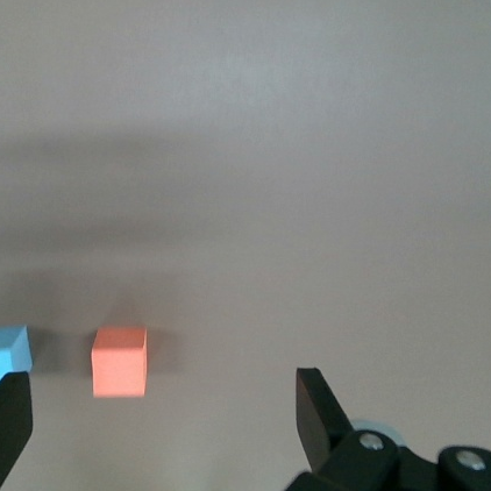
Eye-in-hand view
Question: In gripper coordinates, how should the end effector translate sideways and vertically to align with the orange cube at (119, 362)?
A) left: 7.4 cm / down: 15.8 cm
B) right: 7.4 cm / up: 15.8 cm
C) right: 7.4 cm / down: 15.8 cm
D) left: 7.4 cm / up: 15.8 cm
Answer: A

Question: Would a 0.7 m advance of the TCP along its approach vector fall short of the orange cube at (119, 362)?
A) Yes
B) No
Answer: B

